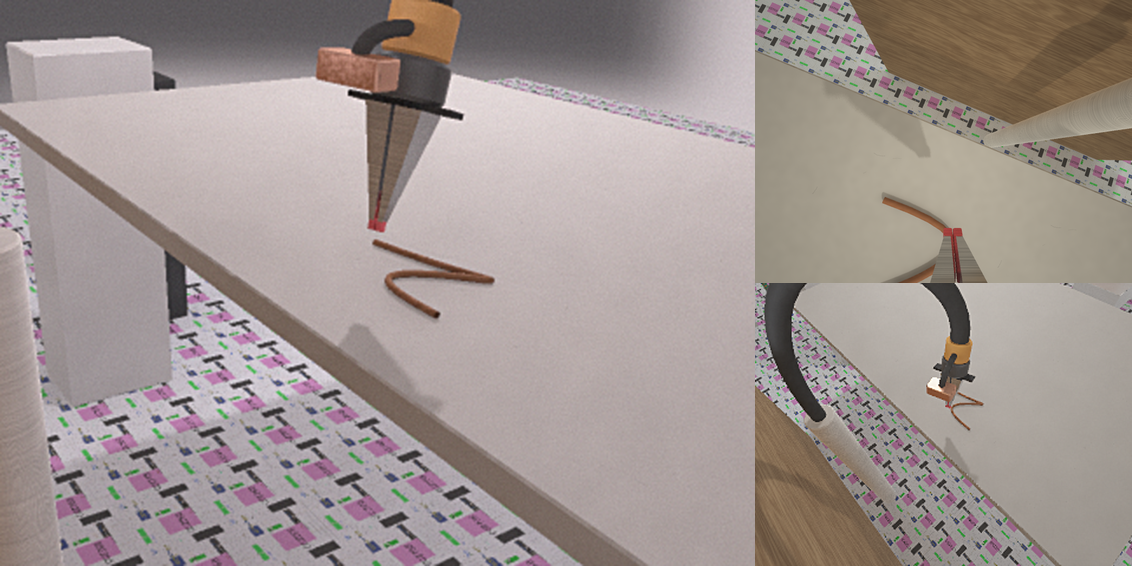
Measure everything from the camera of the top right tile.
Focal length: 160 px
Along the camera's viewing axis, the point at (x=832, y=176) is 185 mm out.
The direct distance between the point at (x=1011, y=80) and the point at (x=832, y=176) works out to 671 mm.
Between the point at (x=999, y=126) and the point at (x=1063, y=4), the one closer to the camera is the point at (x=1063, y=4).
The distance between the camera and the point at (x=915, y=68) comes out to 876 mm.
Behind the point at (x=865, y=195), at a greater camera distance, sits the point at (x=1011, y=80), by 463 mm.
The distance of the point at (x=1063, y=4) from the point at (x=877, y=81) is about 999 mm.
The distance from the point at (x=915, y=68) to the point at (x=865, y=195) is 827 mm.
